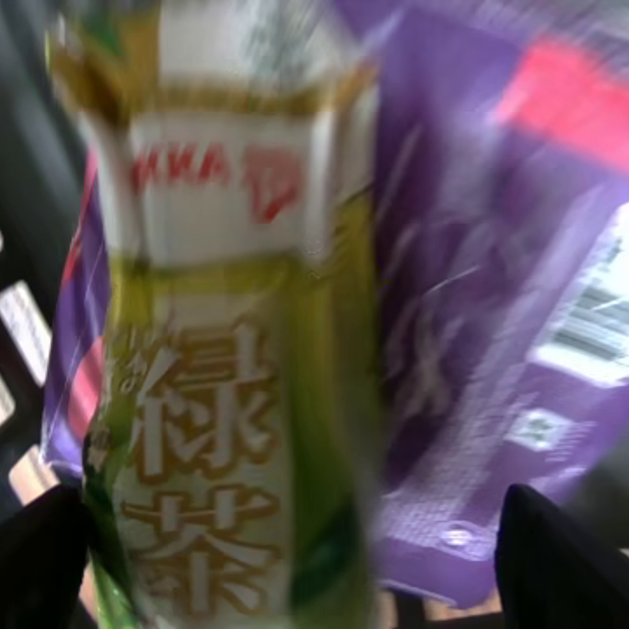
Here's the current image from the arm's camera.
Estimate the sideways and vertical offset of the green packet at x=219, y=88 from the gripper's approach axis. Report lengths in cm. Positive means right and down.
[-0.8, -6.6]
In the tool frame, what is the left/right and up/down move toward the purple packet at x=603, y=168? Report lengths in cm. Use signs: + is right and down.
[5.3, -5.3]
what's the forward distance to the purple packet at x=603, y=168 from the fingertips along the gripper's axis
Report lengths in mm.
23
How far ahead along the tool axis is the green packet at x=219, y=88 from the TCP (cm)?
1.6
